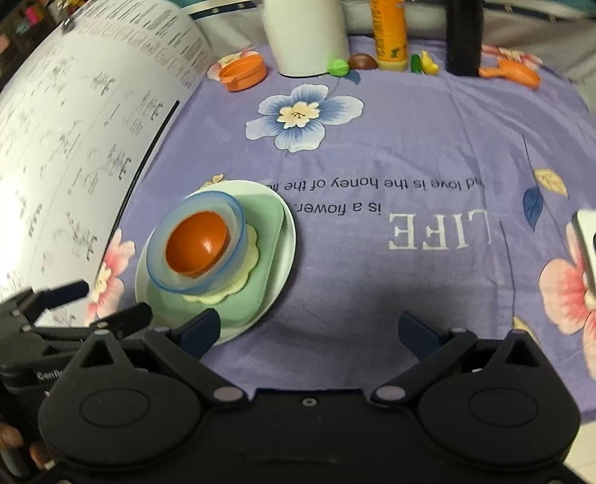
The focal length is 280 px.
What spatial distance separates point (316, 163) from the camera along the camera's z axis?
31.3 centimetres

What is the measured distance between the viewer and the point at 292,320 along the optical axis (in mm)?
228

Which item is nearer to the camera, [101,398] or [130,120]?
[101,398]

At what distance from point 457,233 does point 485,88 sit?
0.990ft

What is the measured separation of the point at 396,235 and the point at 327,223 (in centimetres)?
6.8

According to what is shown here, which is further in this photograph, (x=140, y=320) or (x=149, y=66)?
(x=149, y=66)

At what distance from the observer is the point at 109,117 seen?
365mm

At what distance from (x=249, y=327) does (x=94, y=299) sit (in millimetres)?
268

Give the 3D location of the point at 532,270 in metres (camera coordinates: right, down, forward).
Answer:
(0.210, 0.023, 0.196)

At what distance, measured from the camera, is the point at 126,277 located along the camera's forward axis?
0.304 meters

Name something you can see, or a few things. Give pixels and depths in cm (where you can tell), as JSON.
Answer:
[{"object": "yellow flower-shaped mat", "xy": [238, 282], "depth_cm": 24.3}, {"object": "orange lid", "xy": [241, 72]}, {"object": "orange bowl", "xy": [196, 246], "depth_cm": 25.3}, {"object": "green square plate", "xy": [268, 238], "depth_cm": 26.2}, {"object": "clear blue bowl", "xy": [231, 208]}, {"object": "round pale plate", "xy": [287, 238], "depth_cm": 25.0}]

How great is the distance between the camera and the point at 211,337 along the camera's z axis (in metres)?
0.116

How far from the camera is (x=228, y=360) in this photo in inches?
8.68

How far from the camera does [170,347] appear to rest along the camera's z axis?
7.4cm

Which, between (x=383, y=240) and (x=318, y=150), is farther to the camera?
(x=318, y=150)

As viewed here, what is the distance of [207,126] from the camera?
0.414 m

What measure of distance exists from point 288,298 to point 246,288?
39mm

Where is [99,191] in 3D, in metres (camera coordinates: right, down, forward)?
(-0.357, -0.093, 0.370)
